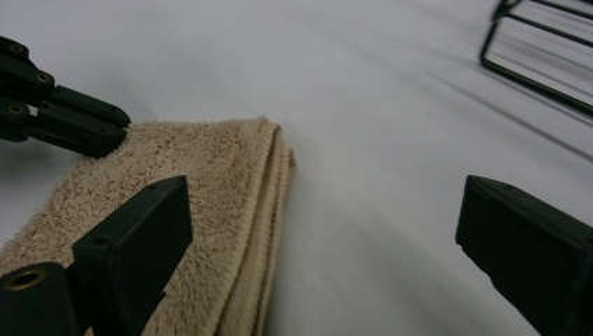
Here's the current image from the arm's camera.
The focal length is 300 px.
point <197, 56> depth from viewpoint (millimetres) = 226
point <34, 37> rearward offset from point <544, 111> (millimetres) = 115
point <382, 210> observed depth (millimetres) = 144
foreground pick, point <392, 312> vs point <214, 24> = point <392, 312>
